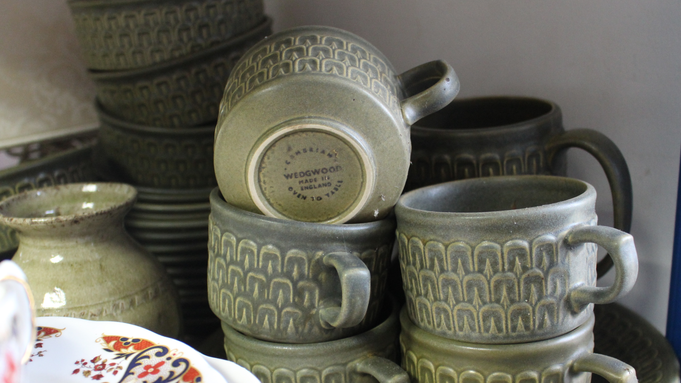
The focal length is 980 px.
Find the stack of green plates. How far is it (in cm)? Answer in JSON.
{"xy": [178, 246], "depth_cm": 56.1}
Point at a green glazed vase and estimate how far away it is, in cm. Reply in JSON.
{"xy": [88, 257], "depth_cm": 47.8}
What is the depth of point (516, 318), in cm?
41.3
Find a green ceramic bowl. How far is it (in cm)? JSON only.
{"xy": [176, 86], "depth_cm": 53.4}
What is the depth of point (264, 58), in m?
0.43
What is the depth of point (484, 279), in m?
0.41
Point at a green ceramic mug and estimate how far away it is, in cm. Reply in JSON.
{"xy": [322, 126], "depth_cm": 42.0}
